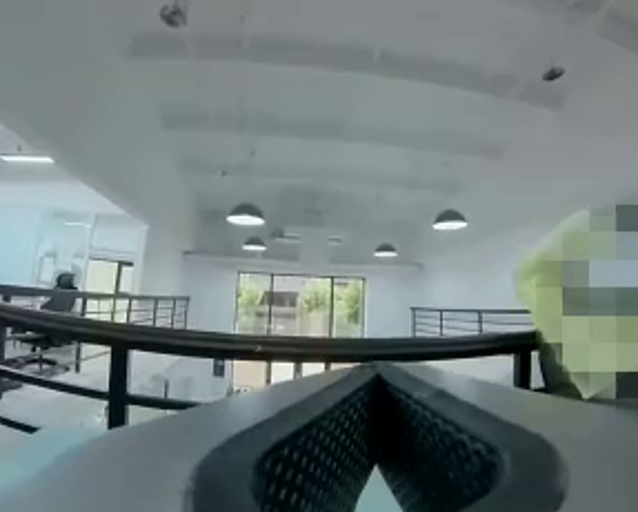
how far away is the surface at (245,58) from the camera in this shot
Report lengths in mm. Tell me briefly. From the viewpoint of this photo, the surface at (245,58) is 3203 millimetres away.
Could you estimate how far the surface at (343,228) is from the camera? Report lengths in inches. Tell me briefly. The surface at (343,228) lies at roughly 278.6 inches from the camera.
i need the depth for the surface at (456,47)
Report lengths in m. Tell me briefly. From the viewpoint of this photo, the surface at (456,47) is 3.095 metres away.
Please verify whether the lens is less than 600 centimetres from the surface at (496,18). Yes.
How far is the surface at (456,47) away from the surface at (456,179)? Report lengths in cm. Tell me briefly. The 3D distance between the surface at (456,47) and the surface at (456,179) comes to 339.4 centimetres.
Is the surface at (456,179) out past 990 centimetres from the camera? No.
